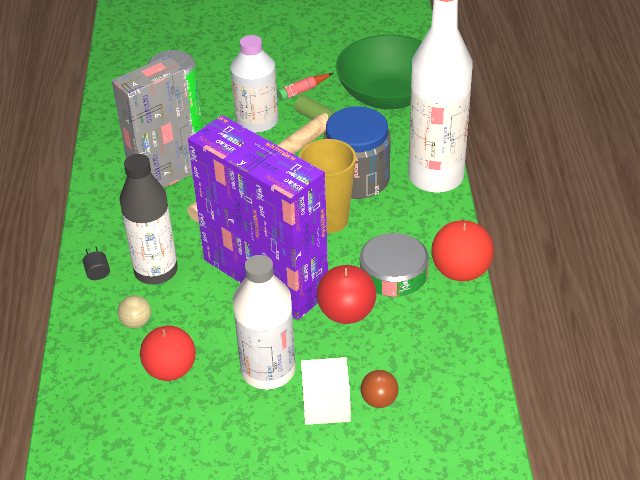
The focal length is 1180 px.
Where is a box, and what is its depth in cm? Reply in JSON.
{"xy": [156, 118], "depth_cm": 152.2}
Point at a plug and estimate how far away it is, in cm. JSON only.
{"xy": [96, 265], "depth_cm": 146.4}
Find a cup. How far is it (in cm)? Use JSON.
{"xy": [336, 184], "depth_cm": 146.2}
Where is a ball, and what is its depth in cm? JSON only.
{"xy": [379, 388], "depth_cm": 129.7}
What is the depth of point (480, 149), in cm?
290.7
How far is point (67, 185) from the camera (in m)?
2.852
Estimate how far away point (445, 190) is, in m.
1.581
